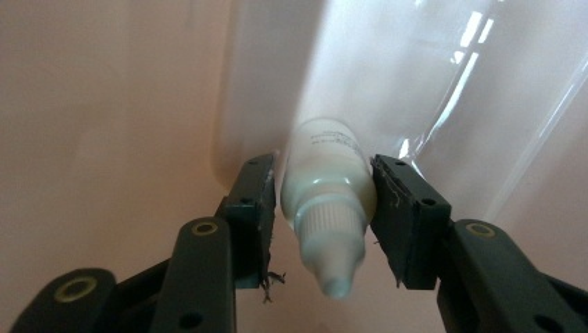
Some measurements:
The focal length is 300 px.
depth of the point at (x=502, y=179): 141 millimetres
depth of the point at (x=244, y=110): 135 millimetres
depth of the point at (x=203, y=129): 139 millimetres
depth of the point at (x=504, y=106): 127 millimetres
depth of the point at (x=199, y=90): 131 millimetres
